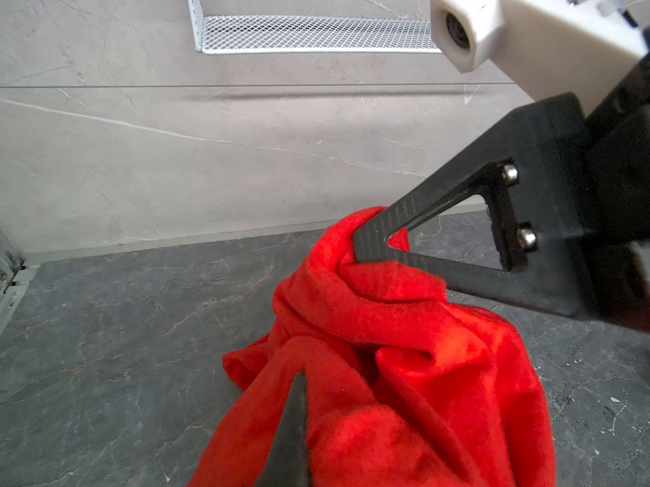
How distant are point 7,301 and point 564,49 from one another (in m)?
0.619

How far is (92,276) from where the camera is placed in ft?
1.377

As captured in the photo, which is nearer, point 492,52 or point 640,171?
point 640,171

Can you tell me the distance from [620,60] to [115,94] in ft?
1.515

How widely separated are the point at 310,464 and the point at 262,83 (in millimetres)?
417

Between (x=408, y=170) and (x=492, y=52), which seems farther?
(x=408, y=170)

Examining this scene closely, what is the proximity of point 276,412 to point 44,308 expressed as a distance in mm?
452

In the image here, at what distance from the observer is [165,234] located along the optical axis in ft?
1.641

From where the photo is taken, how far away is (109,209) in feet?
1.466

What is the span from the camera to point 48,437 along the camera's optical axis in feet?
0.949

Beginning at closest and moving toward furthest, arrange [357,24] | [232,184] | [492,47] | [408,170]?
1. [492,47]
2. [357,24]
3. [232,184]
4. [408,170]

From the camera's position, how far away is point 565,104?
9.7 centimetres

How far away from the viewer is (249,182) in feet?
1.574

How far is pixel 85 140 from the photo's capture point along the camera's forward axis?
1.238ft

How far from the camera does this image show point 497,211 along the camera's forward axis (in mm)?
121

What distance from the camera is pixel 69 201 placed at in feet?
1.388

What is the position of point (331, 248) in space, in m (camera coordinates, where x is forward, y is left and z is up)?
(0.137, -0.003, -0.002)

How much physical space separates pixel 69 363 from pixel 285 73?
428 millimetres

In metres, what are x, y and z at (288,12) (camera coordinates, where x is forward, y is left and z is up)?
(0.345, 0.045, 0.267)

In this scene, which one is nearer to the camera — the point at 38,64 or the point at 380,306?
the point at 380,306

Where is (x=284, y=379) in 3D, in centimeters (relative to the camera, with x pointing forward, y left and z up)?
(10.7, 1.5, -4.5)

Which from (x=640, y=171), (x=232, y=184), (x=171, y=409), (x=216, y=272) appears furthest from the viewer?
(x=232, y=184)

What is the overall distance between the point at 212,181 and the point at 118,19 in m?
0.213
